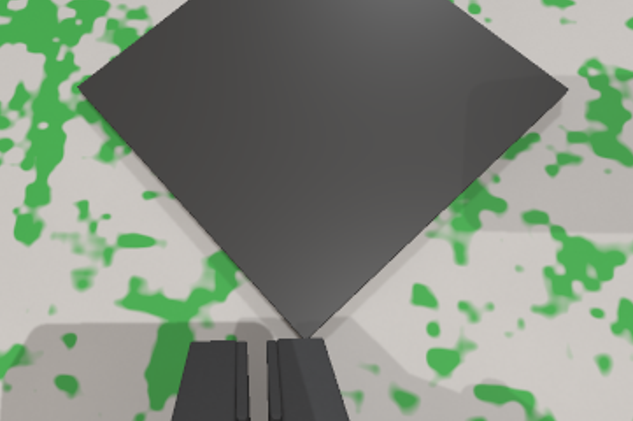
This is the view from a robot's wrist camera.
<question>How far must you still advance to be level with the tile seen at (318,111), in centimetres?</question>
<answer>4.5 centimetres</answer>
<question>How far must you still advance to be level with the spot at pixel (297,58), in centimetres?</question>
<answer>5.6 centimetres</answer>
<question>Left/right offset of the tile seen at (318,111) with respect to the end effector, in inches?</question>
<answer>right by 0.6 inches</answer>
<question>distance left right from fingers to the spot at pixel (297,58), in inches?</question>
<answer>right by 0.4 inches</answer>
